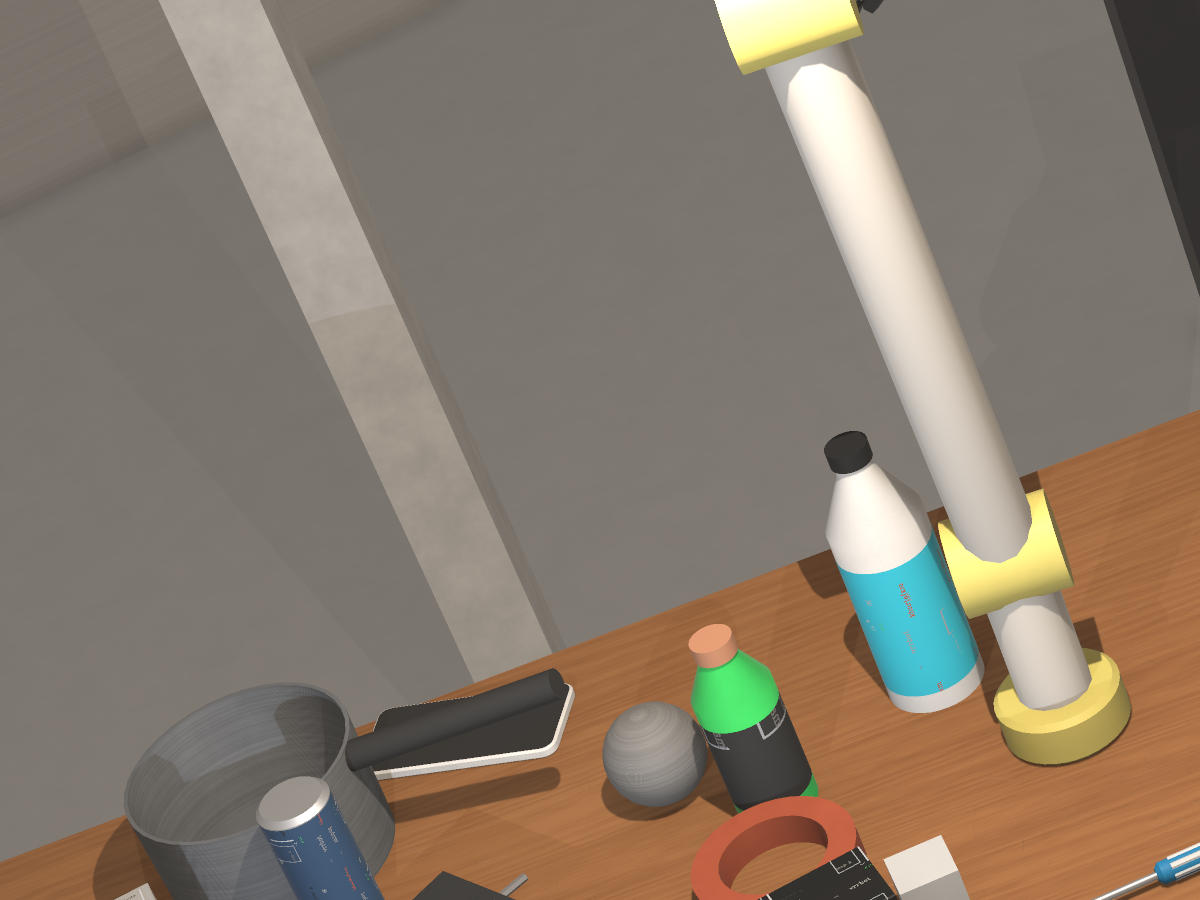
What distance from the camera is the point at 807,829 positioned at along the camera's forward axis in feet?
9.240

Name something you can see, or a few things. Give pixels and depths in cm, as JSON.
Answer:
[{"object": "pot", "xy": [270, 748], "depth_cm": 305.6}]

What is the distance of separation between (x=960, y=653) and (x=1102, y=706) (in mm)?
133

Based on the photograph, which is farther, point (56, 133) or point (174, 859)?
point (56, 133)

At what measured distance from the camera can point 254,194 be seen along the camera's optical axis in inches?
155.71

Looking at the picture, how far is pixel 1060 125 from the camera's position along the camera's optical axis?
209.80 inches

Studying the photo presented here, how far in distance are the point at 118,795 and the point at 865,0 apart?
2.138m

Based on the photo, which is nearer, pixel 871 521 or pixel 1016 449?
pixel 871 521

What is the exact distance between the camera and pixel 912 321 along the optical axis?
2559 millimetres

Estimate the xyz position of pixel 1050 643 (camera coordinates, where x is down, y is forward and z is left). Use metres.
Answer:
(0.126, 2.764, -0.294)

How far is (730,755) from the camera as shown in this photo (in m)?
2.819

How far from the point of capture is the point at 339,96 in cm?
609.4

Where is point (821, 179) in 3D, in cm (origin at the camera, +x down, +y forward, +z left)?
(-15.8, 247.8, -12.9)

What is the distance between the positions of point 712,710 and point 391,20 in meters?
3.515

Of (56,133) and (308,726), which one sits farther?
(56,133)

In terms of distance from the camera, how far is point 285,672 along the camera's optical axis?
16.177 ft

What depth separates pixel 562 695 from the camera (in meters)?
2.869

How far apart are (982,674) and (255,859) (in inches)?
20.22
